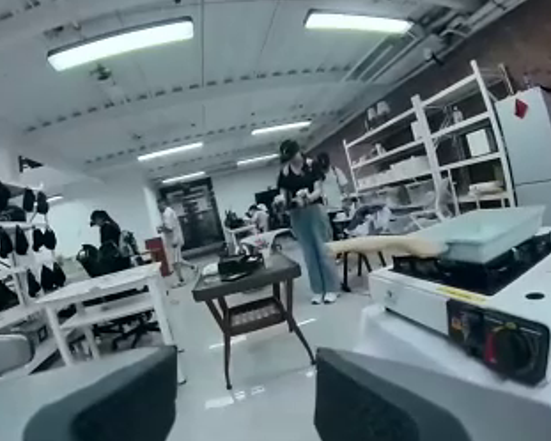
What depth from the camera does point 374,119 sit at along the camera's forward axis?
13.812 feet

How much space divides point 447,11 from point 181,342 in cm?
473.2

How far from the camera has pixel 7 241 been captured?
169.2 centimetres

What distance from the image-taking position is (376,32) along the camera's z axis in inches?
119.24

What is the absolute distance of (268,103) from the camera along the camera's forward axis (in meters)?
4.53

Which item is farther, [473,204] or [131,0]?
[473,204]

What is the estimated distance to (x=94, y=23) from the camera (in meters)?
1.69

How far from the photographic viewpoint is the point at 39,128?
2.88m

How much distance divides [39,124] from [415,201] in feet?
17.98

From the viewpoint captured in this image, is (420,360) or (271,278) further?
(271,278)

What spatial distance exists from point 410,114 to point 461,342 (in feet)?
12.60

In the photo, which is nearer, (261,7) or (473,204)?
(261,7)

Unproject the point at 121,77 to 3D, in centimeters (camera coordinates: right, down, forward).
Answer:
(-177.8, -171.1, 260.6)

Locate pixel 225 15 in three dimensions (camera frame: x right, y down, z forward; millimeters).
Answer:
(-440, -2021, 2207)

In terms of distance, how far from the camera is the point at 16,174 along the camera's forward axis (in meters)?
2.69

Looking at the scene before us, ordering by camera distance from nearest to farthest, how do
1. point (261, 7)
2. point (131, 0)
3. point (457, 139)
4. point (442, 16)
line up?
point (131, 0)
point (261, 7)
point (442, 16)
point (457, 139)

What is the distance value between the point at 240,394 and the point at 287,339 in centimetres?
65.0

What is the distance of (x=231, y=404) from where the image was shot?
1372mm

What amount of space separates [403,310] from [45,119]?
14.260 ft

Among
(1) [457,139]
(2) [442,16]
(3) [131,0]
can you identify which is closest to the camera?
(3) [131,0]

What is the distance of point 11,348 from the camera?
123 mm

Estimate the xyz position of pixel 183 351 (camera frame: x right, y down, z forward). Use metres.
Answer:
(-0.779, 1.145, 2.090)

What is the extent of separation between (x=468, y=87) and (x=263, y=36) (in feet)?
7.99
